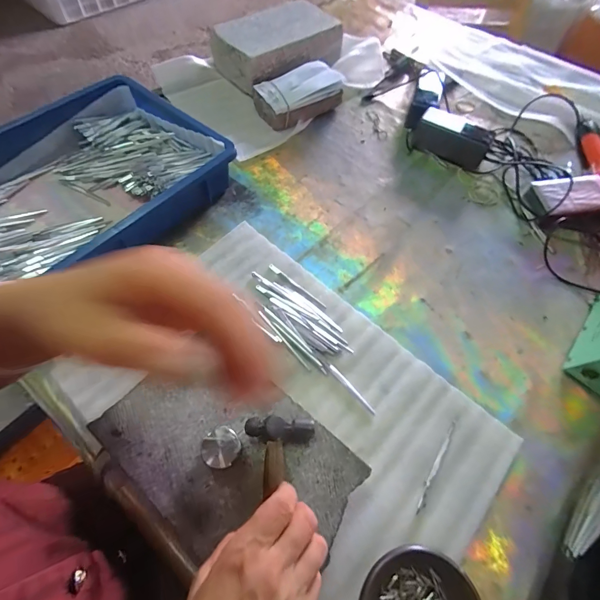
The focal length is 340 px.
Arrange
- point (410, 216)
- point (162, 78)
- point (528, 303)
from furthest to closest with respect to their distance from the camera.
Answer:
point (162, 78)
point (410, 216)
point (528, 303)

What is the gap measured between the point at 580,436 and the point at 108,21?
2.704 m

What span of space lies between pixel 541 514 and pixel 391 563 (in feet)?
0.594

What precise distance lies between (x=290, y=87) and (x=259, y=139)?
11.0 centimetres

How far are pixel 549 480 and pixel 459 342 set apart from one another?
17.6 centimetres

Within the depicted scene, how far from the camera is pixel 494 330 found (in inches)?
18.48

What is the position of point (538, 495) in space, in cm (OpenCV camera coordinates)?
(26.3, 21.5, 37.4)

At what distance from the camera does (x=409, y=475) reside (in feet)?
1.219

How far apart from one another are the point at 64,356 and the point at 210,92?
1.920 feet

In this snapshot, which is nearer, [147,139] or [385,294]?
[385,294]

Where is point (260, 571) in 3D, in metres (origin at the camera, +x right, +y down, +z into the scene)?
(-0.027, 0.182, 0.228)

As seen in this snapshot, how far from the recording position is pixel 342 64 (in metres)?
0.716

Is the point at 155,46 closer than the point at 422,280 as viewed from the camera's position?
No

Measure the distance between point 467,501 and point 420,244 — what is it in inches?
13.65

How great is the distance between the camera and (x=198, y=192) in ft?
1.647

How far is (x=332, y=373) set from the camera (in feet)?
1.384

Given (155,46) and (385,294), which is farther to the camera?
(155,46)

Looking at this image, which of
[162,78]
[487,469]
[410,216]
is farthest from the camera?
[162,78]

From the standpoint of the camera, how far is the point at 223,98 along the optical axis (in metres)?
0.695

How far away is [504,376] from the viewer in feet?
1.421

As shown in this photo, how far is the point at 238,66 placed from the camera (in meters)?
0.666

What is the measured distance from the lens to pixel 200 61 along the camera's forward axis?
0.711 meters

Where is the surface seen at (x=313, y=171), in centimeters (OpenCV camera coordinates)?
(2.3, -22.7, 60.1)
